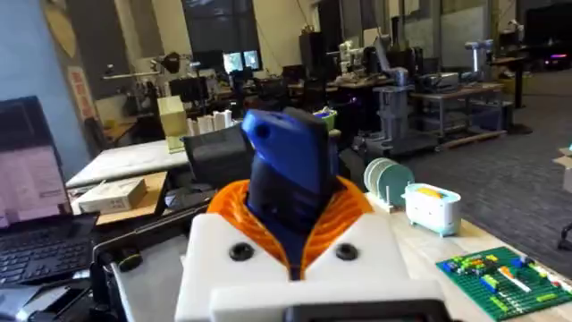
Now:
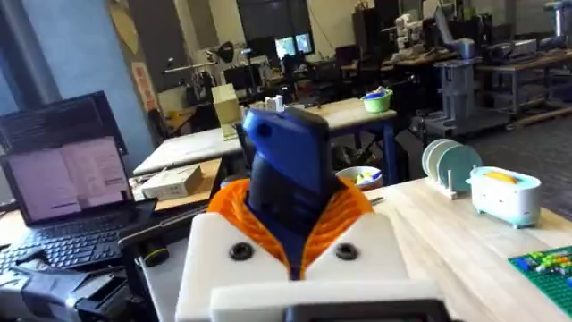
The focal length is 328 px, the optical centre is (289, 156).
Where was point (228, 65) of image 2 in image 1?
[173, 76]
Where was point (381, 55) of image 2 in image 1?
[325, 77]
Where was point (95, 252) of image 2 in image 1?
[26, 270]
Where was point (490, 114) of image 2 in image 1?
[421, 136]
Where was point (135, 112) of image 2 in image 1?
[69, 120]
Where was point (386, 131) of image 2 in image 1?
[331, 149]
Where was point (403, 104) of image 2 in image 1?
[346, 124]
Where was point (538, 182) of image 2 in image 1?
[459, 197]
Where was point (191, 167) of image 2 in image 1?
[134, 180]
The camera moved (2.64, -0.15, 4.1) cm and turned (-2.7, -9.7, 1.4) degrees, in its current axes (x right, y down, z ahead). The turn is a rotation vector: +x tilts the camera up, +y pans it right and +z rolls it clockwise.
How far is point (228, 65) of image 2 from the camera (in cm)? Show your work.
Match in image 1: (173, 76)
Lens distortion: small
Corrected for the turn = (173, 76) rotated by (2.7, 9.7, -1.4) degrees = (229, 65)
Shift in x = 229 - 228 = 1 px, too small to triangulate
Depth: about 521.7 cm
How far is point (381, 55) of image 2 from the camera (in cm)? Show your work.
Match in image 1: (325, 77)
Lens distortion: small
Corrected for the turn = (325, 77) rotated by (2.7, 9.7, -1.4) degrees = (381, 56)
Shift in y = 56 - 55 = 1 px, too small to triangulate
Depth: about 509.1 cm
